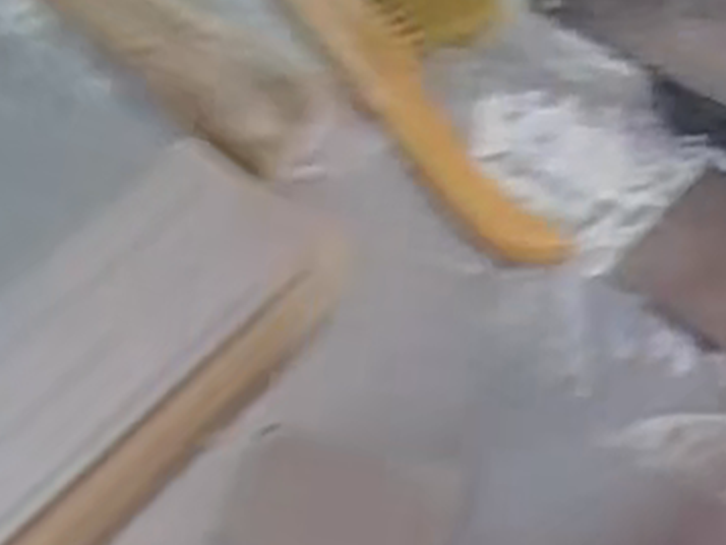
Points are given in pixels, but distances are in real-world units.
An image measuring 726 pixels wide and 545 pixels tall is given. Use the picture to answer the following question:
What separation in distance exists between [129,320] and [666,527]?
26.4 cm

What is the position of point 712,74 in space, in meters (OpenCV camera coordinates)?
(0.191, -0.108, 0.830)

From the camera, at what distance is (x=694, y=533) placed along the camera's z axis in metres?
0.70

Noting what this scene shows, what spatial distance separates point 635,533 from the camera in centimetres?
70.4

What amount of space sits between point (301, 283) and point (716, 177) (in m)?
0.23

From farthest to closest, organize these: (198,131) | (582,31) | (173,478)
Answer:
(582,31)
(198,131)
(173,478)

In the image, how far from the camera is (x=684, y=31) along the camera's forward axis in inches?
33.02

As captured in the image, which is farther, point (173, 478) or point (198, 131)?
point (198, 131)

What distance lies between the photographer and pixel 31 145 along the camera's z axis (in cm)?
78.8

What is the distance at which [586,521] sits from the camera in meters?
0.70

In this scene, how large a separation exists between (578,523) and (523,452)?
4.1cm

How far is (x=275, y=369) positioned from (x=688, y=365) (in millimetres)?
202

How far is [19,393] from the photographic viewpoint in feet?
2.26

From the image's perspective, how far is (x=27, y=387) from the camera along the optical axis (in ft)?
2.26

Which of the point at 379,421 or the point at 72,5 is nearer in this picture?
the point at 379,421

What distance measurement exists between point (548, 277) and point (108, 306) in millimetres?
216

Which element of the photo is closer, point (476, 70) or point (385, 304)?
point (385, 304)

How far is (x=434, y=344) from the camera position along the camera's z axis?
2.420 feet

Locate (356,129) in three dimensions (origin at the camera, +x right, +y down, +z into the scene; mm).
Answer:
(-3, -74, 788)

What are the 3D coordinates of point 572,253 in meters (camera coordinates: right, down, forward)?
(0.105, -0.010, 0.762)

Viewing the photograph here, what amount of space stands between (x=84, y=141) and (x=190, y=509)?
0.699 feet

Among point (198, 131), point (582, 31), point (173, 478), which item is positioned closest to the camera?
point (173, 478)

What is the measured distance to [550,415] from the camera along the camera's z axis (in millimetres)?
726
